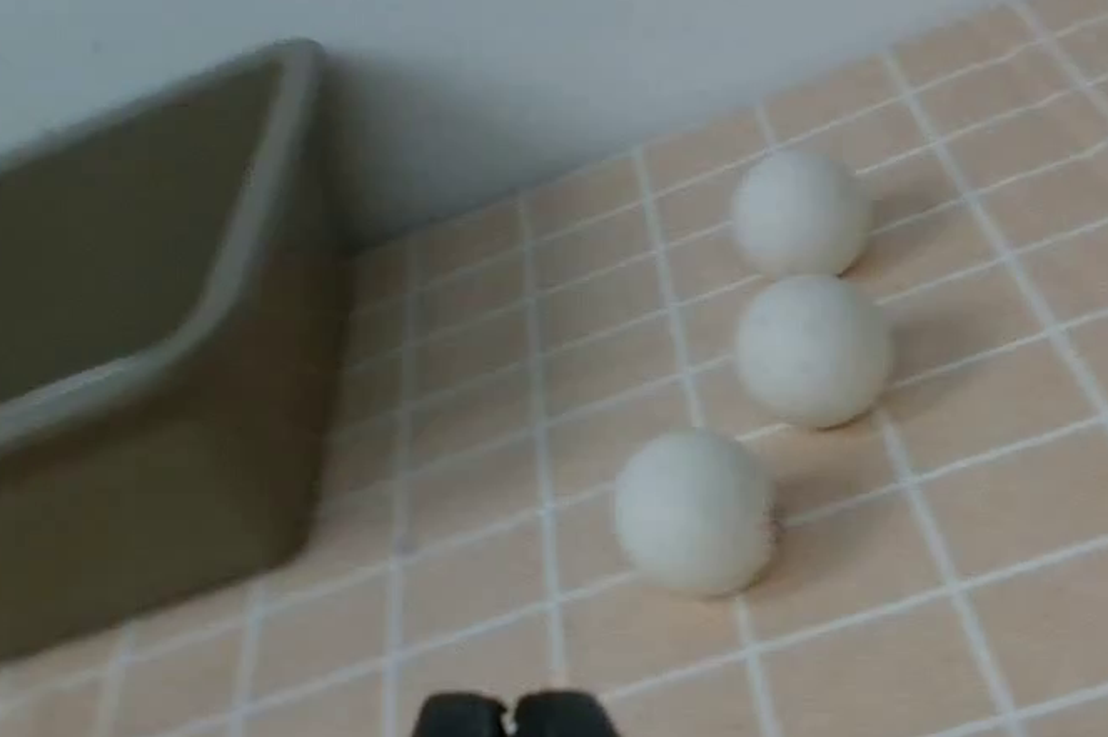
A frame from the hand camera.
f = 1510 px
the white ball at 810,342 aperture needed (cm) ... 3.9
